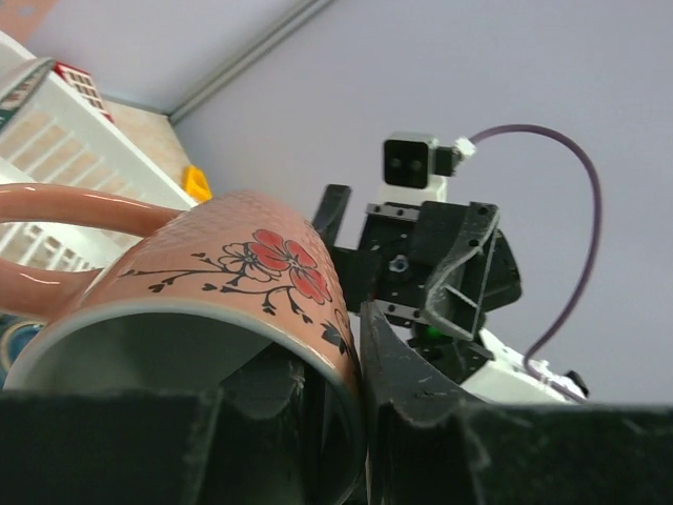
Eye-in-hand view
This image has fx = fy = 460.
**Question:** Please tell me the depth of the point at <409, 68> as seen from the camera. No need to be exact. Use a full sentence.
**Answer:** The depth of the point at <409, 68> is 86cm.

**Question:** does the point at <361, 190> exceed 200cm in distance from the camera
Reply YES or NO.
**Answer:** NO

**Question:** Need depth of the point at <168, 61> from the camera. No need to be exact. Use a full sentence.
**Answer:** In camera coordinates, the point at <168, 61> has a depth of 84cm.

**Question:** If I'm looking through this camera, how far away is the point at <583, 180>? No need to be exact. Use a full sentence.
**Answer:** The camera sees the point at <583, 180> at a depth of 79cm.

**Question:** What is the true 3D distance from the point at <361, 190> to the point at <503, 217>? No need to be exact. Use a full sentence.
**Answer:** The vector from the point at <361, 190> to the point at <503, 217> has a length of 28cm.

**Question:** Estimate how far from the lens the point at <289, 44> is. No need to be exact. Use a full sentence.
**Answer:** The distance from the camera to the point at <289, 44> is 92cm.

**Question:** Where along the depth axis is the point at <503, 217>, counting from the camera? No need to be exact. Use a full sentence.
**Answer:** The camera sees the point at <503, 217> at a depth of 84cm.

